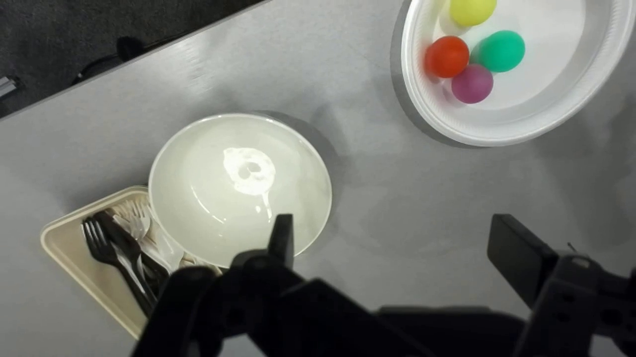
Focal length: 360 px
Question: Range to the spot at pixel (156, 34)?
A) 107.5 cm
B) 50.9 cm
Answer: A)

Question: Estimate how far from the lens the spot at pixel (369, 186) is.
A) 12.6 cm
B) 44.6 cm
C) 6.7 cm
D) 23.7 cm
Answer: B)

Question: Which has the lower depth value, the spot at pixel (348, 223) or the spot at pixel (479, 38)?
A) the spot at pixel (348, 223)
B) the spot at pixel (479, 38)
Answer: B)

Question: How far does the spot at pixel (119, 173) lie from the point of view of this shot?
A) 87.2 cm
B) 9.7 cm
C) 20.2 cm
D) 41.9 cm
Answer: D)

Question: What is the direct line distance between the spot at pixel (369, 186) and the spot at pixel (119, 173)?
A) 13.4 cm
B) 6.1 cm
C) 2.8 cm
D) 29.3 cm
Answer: D)

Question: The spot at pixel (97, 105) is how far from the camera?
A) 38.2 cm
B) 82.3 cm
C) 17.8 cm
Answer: A)

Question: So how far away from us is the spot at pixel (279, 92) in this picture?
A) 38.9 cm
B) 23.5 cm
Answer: A)

